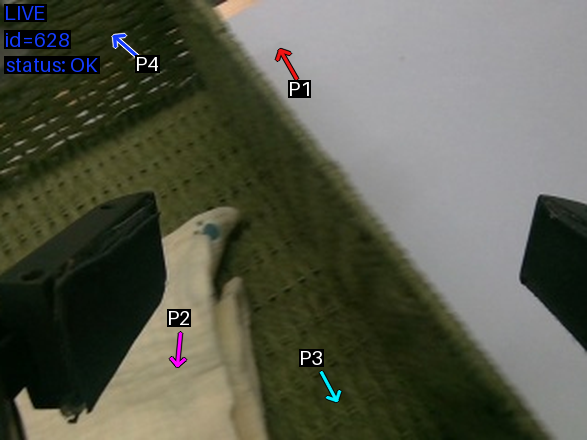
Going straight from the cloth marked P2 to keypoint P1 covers 248 millimeters.
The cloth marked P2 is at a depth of 213 millimeters.
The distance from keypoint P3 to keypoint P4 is 259 millimeters.
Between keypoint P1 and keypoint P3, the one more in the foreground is keypoint P3.
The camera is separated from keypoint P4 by 259 millimeters.
